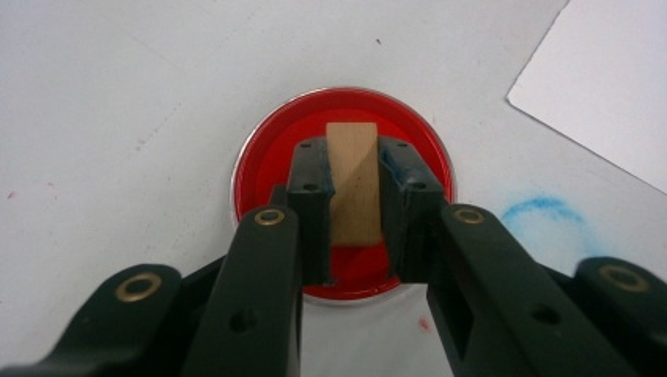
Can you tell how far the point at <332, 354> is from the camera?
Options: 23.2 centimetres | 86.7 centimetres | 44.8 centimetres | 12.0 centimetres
12.0 centimetres
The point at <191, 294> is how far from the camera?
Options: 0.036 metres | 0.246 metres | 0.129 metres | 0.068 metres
0.068 metres
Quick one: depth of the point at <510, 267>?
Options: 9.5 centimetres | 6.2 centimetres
6.2 centimetres
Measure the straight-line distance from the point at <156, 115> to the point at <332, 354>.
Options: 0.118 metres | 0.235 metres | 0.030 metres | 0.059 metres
0.118 metres
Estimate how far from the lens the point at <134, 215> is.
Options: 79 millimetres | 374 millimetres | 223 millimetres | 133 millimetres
133 millimetres
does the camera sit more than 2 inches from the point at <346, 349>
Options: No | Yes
Yes
